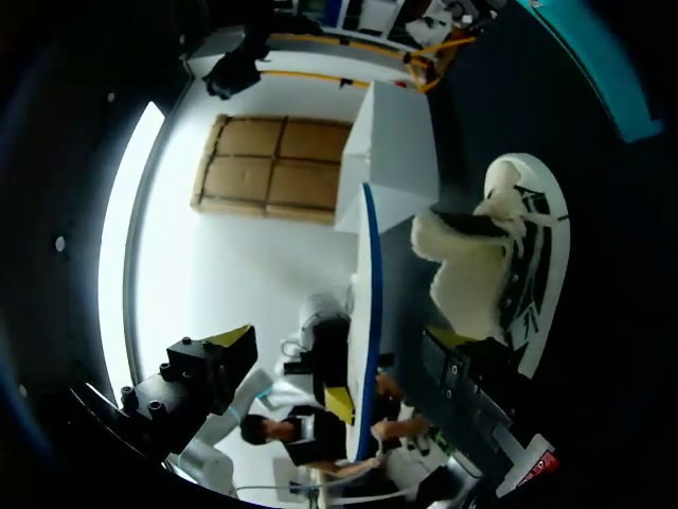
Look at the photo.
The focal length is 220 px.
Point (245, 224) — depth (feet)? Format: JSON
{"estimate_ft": 4.9}
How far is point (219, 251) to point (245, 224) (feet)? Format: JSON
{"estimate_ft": 0.9}
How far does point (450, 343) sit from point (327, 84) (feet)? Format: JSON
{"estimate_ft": 7.1}
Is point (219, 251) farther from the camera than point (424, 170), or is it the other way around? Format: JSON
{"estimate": "point (219, 251)"}
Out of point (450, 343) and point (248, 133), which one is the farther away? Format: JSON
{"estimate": "point (248, 133)"}
